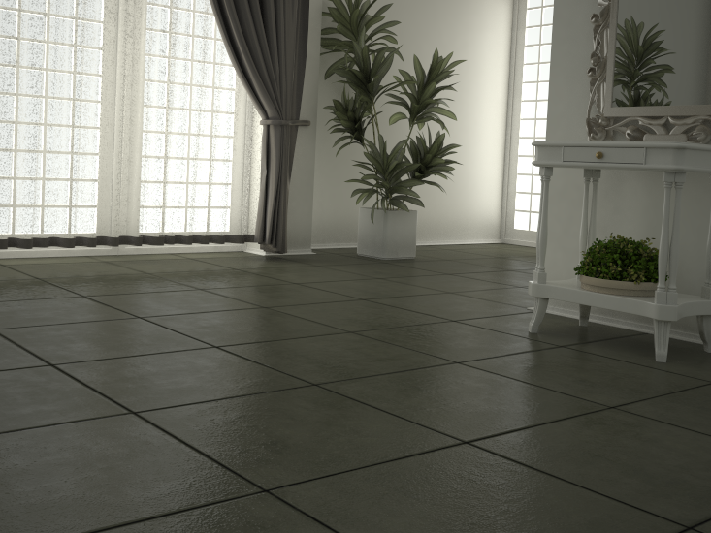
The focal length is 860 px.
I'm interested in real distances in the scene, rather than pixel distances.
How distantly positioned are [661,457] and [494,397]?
1.88ft

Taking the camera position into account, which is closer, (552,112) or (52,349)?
(52,349)

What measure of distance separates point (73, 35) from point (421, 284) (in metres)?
2.50

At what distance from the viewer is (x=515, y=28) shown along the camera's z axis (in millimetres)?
7856

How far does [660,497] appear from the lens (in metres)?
1.84

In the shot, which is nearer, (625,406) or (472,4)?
(625,406)

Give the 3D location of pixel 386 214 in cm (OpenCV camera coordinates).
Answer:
(22, -37, 614)

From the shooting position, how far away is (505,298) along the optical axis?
455 cm

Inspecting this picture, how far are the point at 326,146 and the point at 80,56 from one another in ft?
7.36

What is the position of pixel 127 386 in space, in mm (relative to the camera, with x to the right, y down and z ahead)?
(-655, 343, 2482)

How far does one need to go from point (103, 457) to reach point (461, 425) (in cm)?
91

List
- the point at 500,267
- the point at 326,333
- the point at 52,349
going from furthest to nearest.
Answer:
the point at 500,267 > the point at 326,333 > the point at 52,349

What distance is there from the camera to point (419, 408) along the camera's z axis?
7.91 feet

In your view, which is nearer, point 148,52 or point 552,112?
point 552,112

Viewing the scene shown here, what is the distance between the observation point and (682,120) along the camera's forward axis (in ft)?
11.6

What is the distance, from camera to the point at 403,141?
5862 millimetres

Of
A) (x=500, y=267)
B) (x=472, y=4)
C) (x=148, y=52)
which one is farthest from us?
(x=472, y=4)

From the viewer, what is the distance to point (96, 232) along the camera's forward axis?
5154 millimetres

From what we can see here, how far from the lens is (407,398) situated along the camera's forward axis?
2504mm

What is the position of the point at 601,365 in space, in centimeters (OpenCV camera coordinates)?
(87, 35, 307)

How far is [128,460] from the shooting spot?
6.20ft

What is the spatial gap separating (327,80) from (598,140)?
318 centimetres

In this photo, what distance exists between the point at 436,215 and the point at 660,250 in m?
4.43
